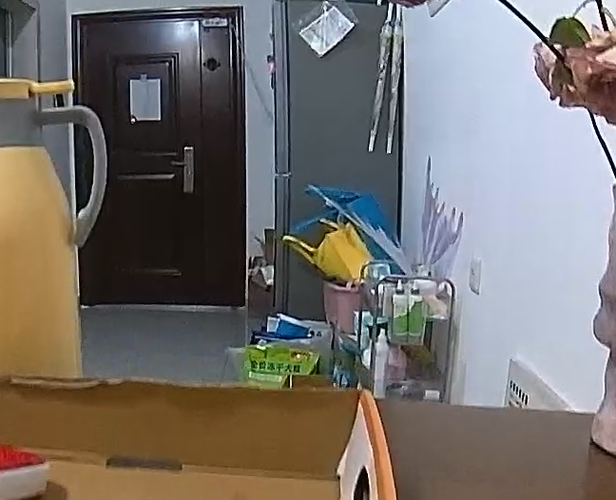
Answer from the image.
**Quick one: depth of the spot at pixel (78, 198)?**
It's about 468.2cm away.

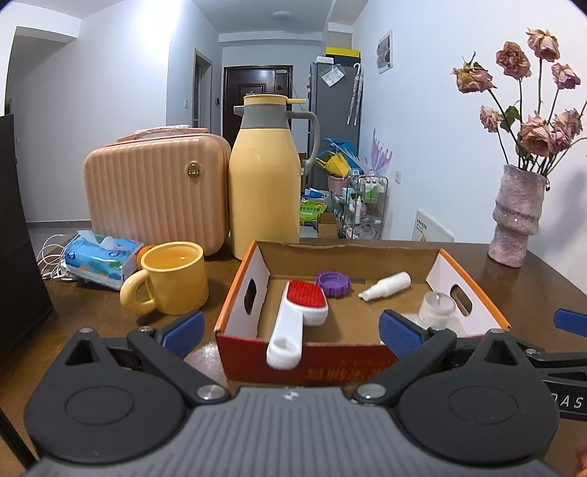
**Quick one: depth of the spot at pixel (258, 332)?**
It's about 34.0cm away.

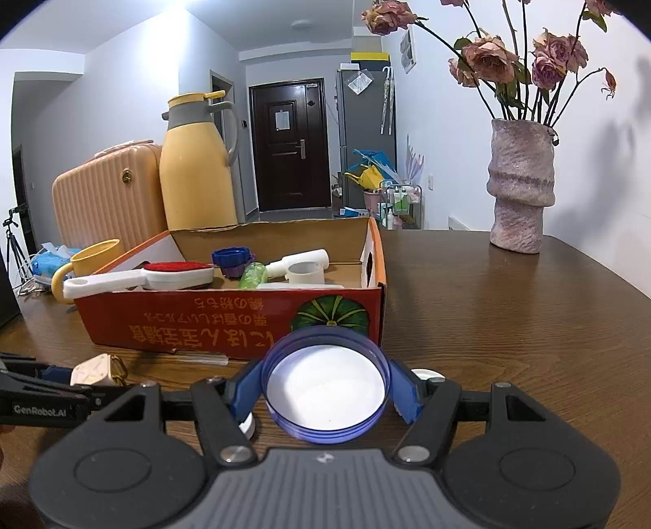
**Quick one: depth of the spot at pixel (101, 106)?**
It's about 202.3cm away.

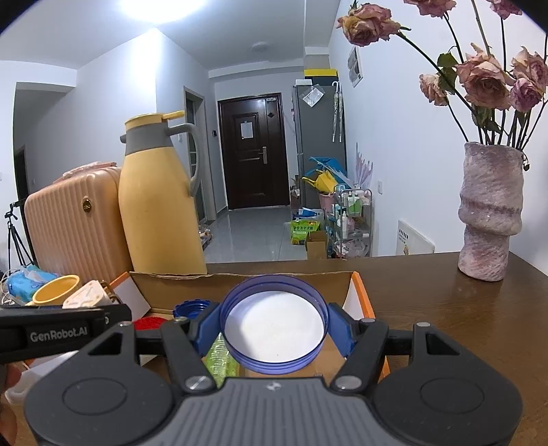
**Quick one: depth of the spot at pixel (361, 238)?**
It's about 194.7cm away.

